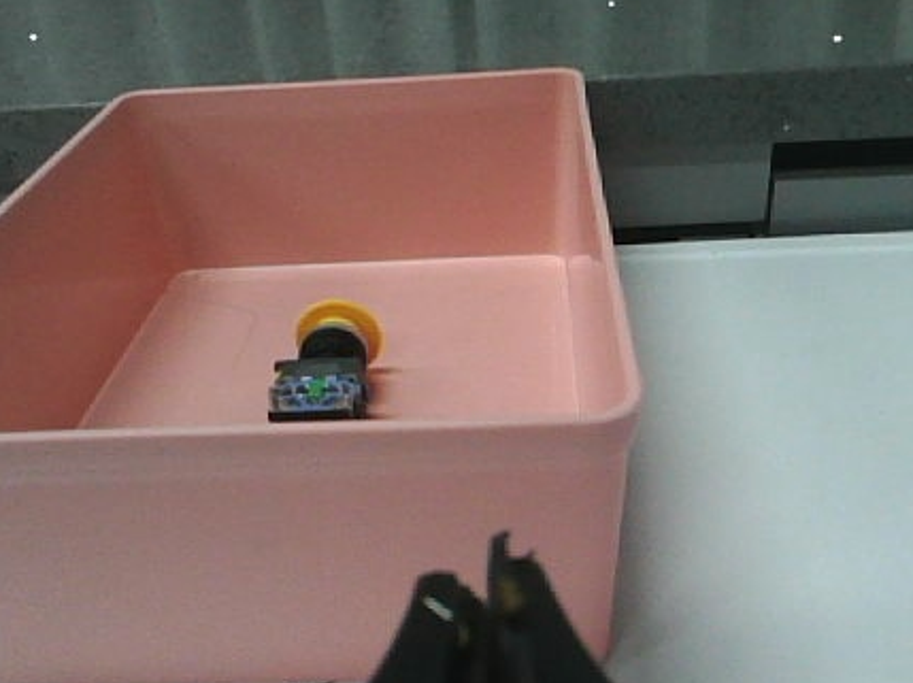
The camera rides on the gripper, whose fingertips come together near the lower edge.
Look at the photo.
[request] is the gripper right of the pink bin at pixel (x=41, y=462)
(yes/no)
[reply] Yes.
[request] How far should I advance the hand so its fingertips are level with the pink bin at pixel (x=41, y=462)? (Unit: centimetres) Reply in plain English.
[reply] The forward distance from the fingertips along the tool axis to the pink bin at pixel (x=41, y=462) is 15.3 centimetres.
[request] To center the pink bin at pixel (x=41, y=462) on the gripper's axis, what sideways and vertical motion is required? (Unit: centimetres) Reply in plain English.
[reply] To center the pink bin at pixel (x=41, y=462) on the tool axis, the gripper moves 11.6 centimetres left and 5.2 centimetres down.
